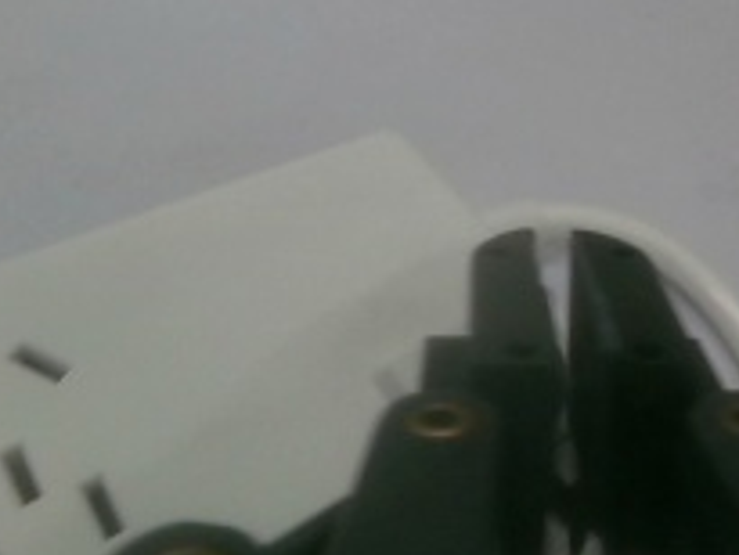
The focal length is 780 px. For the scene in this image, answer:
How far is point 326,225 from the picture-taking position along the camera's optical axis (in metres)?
0.13

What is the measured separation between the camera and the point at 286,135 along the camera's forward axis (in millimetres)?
176

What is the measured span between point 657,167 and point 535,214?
1.53 inches

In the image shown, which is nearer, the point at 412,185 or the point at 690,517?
the point at 690,517

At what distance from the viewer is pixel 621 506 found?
75 mm

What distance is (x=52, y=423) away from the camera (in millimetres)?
106

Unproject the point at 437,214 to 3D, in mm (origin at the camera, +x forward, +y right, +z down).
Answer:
(132, 12, -11)

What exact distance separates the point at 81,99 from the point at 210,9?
0.144ft

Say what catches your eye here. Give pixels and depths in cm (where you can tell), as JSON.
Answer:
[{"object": "white cable", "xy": [711, 304]}, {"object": "white power strip", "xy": [73, 394], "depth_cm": 10.8}]

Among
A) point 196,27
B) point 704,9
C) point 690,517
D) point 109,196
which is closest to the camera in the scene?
point 690,517

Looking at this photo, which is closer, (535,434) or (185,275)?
(535,434)

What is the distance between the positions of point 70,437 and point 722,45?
197 mm

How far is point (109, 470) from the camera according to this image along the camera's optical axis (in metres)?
0.10

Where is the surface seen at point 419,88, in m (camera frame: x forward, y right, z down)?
(0.190, 0.013, -0.046)

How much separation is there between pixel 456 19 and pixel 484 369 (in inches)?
6.11

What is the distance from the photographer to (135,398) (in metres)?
0.11

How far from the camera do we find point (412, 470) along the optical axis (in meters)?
0.06

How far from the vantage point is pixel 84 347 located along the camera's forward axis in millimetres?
113
